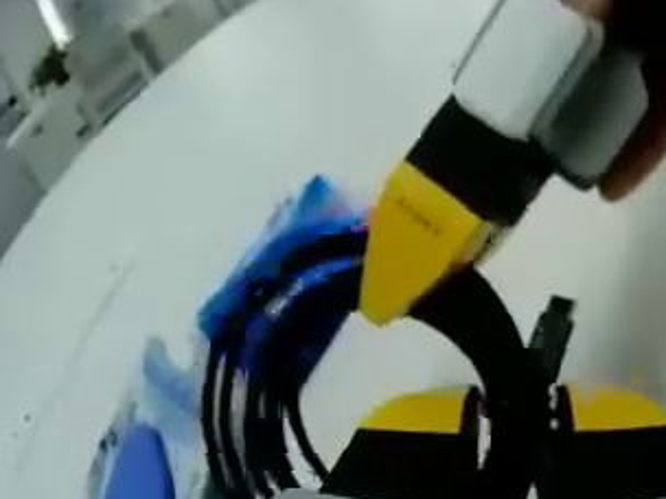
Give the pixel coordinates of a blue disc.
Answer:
(132,497)

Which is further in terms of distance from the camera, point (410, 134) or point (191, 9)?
point (191, 9)

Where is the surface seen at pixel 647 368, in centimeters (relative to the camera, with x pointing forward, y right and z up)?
(16.2, 12.9, -5.7)

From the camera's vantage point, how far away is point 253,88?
1.983 ft

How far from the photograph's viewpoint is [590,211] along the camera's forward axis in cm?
22.7

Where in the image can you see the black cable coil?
(329, 353)

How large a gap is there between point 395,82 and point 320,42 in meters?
0.23

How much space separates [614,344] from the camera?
0.18m

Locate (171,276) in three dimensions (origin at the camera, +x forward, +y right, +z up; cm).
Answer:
(39.7, -14.6, -2.7)

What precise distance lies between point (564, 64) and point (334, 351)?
0.21m

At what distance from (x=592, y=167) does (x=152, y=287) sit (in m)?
0.39

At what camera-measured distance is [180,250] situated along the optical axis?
416 millimetres

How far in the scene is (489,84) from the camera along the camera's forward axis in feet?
0.30

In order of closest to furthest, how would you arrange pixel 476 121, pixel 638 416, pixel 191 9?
pixel 638 416 < pixel 476 121 < pixel 191 9

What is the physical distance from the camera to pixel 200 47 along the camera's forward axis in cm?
99.5

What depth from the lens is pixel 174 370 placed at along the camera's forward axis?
25.1cm

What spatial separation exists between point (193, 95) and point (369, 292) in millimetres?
702

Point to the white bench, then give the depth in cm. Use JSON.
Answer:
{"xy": [303, 86], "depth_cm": 52.5}

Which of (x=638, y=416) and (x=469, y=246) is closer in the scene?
(x=638, y=416)

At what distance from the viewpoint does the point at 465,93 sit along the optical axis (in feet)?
0.31
